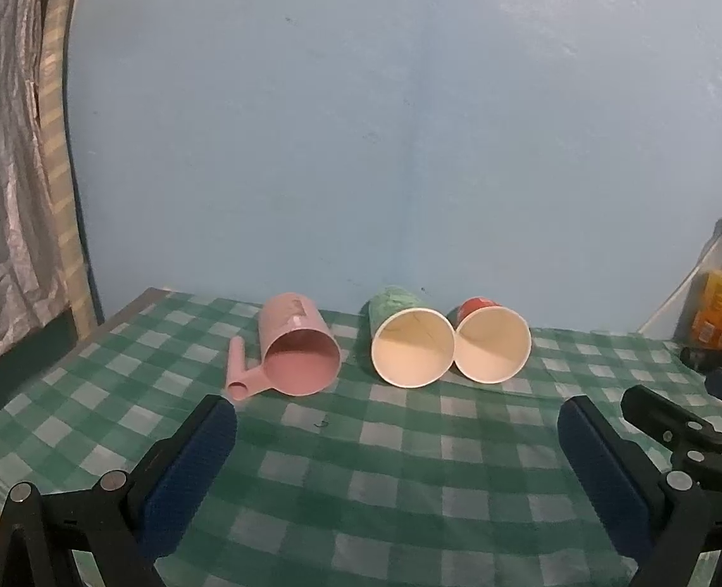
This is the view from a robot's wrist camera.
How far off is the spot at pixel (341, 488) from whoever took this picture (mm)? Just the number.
261
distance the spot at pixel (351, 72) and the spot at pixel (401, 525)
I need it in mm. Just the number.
471
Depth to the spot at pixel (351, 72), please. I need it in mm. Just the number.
422
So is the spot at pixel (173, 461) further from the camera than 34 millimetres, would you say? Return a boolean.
true
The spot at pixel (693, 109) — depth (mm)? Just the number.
376
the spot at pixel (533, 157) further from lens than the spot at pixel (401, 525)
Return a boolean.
true
